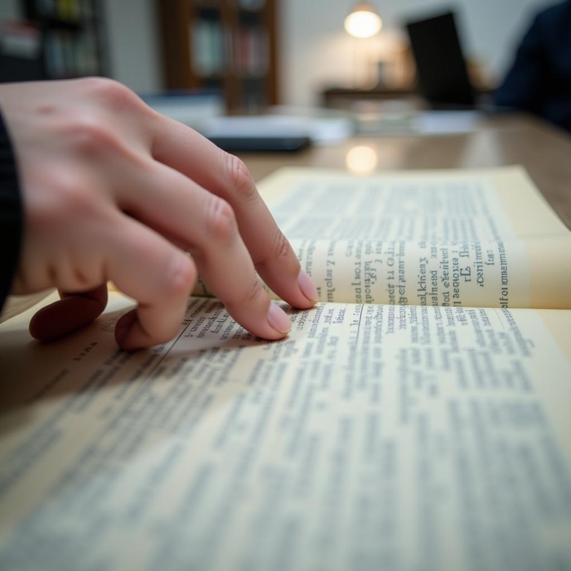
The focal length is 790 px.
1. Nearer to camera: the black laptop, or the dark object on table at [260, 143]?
The dark object on table.
